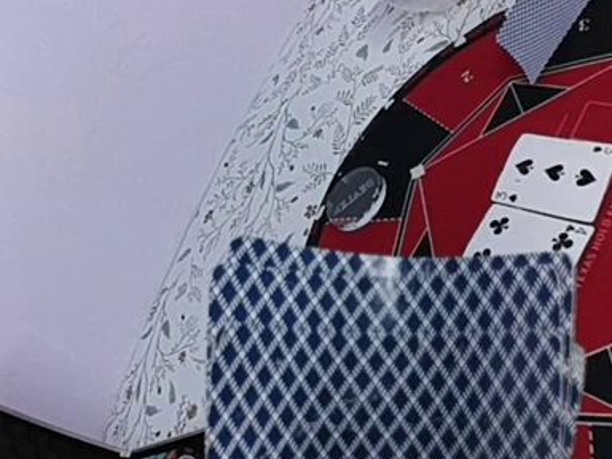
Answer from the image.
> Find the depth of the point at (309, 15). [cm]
Estimated at 78.5 cm.
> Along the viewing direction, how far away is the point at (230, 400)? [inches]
Its depth is about 2.8 in.
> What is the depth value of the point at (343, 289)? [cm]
Approximately 7.4 cm.
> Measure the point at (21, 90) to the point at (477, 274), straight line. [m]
roughly 0.619 m
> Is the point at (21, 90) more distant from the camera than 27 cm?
Yes.
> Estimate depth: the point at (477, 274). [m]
Approximately 0.073 m.
